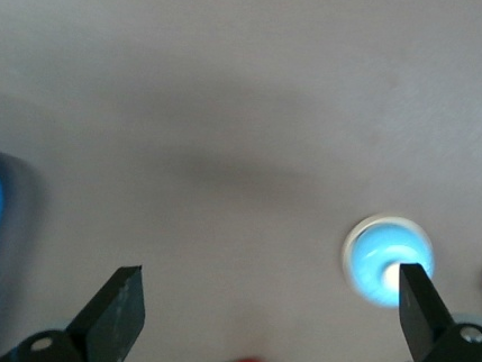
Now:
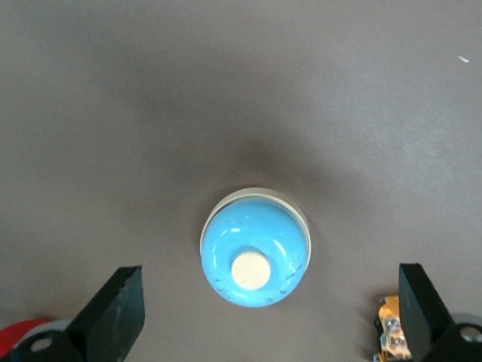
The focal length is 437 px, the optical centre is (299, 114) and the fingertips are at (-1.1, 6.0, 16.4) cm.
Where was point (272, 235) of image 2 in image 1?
[403, 248]
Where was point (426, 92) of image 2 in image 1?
[478, 107]
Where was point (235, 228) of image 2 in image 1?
[374, 250]
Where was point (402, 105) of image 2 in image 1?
[463, 122]
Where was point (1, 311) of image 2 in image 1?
out of view
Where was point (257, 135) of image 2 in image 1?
[364, 177]
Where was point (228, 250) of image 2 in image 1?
[375, 267]
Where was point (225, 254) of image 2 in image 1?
[374, 271]
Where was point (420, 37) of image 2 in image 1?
[461, 69]
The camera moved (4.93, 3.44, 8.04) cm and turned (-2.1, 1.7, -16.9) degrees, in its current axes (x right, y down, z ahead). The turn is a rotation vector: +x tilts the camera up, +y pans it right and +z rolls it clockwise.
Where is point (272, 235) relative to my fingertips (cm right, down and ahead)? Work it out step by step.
Match in image 1: (403, 248)
Lens distortion: small
Corrected for the turn = (403, 248) rotated by (2.1, -1.7, 16.9) degrees = (348, 252)
Shift in x = 348 − 272 = 76 px
Pixels from centre = 348 − 299 = 49 px
Depth = (focal length × move right − pixels from centre × move ahead) ÷ shift = (437 × 4.93 − 49 × 8.04) ÷ 76 = (2154.41 − 393.96) ÷ 76 = 1760.45 ÷ 76 = 23.2 cm
Right of the camera = (x − centre x) × depth ÷ focal length = (272 − 299) × 23.2 ÷ 437 = -1.4 cm
Down from the camera = (y − centre y) × depth ÷ focal length = (235 − 114) × 23.2 ÷ 437 = 6.4 cm
Offset = (right, down, depth) − fingertips = (-1.4, 6.4, 23.2) − (-1.1, 6.0, 16.4) = (-0.3, 0.4, 6.8) cm
Between the fingers? no
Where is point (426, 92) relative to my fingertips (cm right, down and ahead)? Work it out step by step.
Match in image 1: (478, 107)
Lens distortion: small
Corrected for the turn = (478, 107) rotated by (2.1, -1.7, 16.9) degrees = (460, 141)
Shift in y = 141 − 92 = 49 px
Pixels from centre = 141 − 114 = 27 px
Depth = (focal length × move down − pixels from centre × move ahead) ÷ shift = (437 × 3.44 − 27 × 8.04) ÷ 49 = (1503.28 − 217.08) ÷ 49 = 1286.2 ÷ 49 = 26.2 cm
Right of the camera = (x − centre x) × depth ÷ focal length = (426 − 299) × 26.2 ÷ 437 = 7.6 cm
Down from the camera = (y − centre y) × depth ÷ focal length = (92 − 114) × 26.2 ÷ 437 = -1.3 cm
Offset = (right, down, depth) − fingertips = (7.6, -1.3, 26.2) − (-1.1, 6.0, 16.4) = (8.7, -7.3, 9.8) cm
Between the fingers? no
